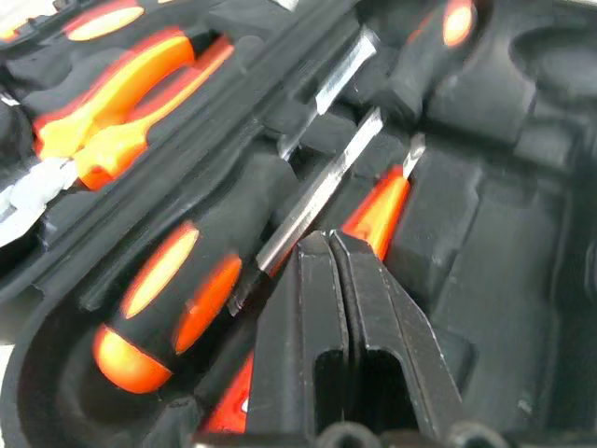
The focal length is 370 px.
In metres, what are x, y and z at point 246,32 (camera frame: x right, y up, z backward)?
(-0.023, 0.085, -0.160)

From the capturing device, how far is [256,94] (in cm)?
13.5

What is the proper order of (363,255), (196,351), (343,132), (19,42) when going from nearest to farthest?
(363,255)
(196,351)
(343,132)
(19,42)

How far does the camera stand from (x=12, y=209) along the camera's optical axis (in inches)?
4.69

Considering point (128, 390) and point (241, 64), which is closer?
point (128, 390)

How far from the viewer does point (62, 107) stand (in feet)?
0.481

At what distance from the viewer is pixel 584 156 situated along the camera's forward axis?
13.1 centimetres

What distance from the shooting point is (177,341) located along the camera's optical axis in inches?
3.96

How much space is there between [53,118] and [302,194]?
106 mm

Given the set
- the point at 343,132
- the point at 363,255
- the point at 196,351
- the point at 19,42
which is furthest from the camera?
the point at 19,42

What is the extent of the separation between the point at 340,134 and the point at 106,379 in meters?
0.104

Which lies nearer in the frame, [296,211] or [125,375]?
[125,375]

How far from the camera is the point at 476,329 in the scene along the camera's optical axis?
9.4cm

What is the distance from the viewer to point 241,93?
134 millimetres

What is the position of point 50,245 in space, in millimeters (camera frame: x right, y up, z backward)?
(-72, -6, -105)

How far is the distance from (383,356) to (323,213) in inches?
2.61

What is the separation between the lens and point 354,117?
14.5 cm

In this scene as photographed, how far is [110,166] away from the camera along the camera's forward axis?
0.412 ft

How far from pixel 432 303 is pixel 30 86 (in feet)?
0.620

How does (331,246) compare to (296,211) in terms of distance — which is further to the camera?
(296,211)

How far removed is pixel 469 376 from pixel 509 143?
0.086 m

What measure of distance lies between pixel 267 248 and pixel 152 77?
0.094 meters

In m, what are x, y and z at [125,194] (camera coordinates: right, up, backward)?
(-0.053, 0.009, -0.113)
